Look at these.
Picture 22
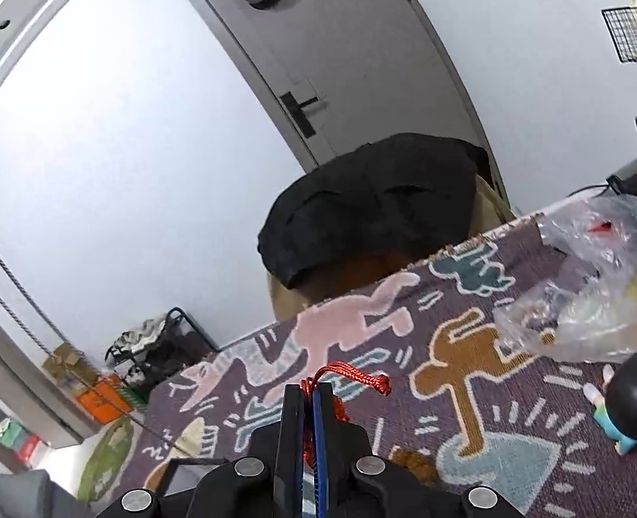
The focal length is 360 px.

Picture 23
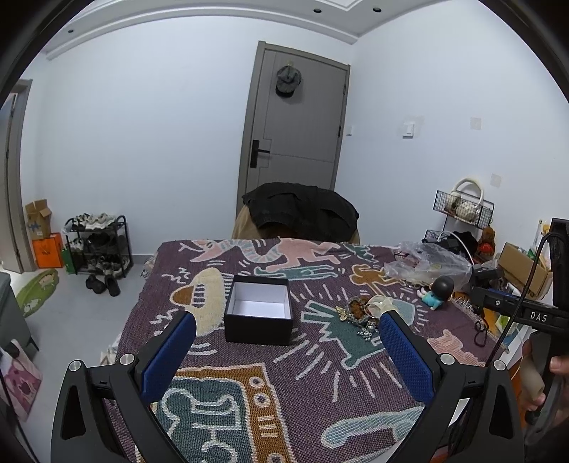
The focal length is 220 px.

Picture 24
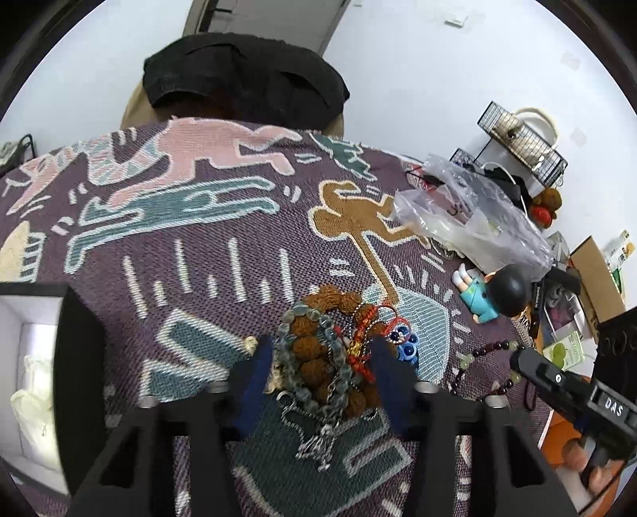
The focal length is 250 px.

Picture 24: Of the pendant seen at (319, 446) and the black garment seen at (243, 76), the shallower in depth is the pendant.
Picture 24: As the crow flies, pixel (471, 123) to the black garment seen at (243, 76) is 0.73 meters.
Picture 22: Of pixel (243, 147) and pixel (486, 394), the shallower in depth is pixel (486, 394).
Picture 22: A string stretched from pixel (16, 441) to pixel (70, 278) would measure 2.20 meters.
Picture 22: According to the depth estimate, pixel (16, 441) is 2.32 meters from the camera.
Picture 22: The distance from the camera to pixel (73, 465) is 2.04 meters.
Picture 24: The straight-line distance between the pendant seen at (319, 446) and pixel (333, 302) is 0.11 meters.
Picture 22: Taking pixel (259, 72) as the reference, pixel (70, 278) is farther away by 0.44 meters.
